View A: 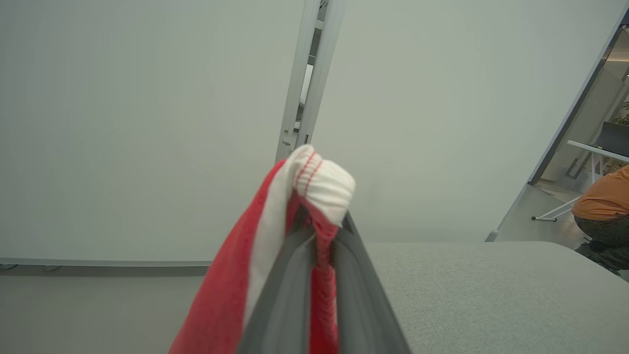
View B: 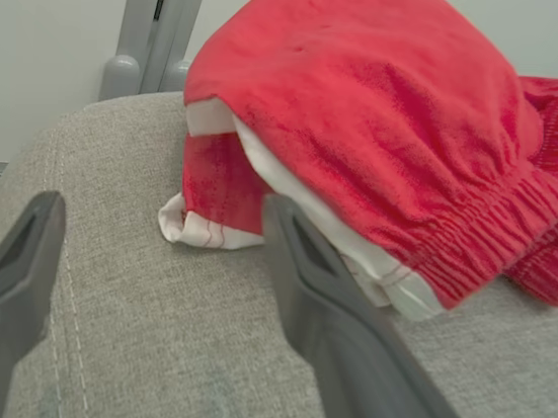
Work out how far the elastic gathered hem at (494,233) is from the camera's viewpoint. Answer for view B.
The camera is separated from the elastic gathered hem at (494,233) by 149 mm.

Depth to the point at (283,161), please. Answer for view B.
The camera sees the point at (283,161) at a depth of 148 mm.

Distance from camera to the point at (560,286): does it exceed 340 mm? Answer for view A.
Yes.

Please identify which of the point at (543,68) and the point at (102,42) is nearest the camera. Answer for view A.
Comparing the point at (543,68) with the point at (102,42), the nearer to the camera is the point at (102,42).

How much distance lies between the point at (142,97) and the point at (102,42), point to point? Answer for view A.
The distance separating the point at (142,97) and the point at (102,42) is roughly 113 mm.

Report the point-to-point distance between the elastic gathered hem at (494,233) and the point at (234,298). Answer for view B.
The Euclidean distance from the elastic gathered hem at (494,233) to the point at (234,298) measures 74 mm.

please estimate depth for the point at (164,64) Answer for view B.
The point at (164,64) sits 545 mm from the camera.

